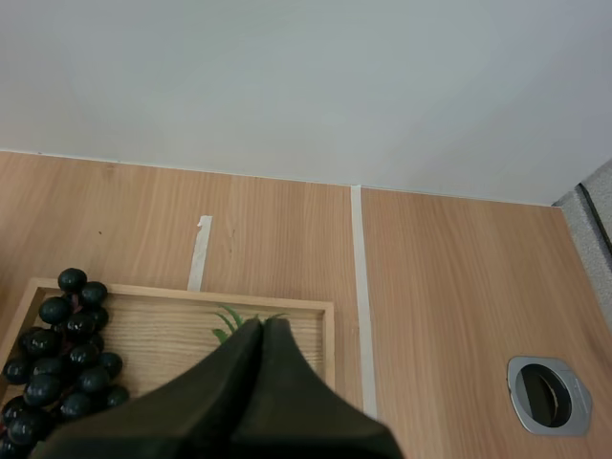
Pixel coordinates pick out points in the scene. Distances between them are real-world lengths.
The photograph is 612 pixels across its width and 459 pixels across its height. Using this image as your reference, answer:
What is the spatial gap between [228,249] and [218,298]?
6.6 centimetres

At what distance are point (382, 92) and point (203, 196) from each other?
0.214 m

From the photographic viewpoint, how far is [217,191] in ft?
1.343

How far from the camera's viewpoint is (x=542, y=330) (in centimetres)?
38.2

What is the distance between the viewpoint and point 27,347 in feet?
0.876

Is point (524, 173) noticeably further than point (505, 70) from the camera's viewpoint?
Yes

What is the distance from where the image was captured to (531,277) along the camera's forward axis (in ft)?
1.352

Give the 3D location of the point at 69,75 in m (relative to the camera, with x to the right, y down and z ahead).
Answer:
(-0.204, -0.135, 0.313)

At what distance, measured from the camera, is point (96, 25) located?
27.5 cm

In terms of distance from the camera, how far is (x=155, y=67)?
30.6 cm

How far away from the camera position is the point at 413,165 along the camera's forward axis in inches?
16.13

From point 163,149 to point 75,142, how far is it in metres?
0.090

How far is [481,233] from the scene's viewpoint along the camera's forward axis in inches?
17.03

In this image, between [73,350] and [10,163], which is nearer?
[73,350]

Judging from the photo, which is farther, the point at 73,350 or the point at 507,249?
the point at 507,249

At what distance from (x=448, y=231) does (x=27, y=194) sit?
454mm

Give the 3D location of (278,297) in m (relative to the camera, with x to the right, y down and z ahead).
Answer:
(-0.029, 0.063, 0.359)
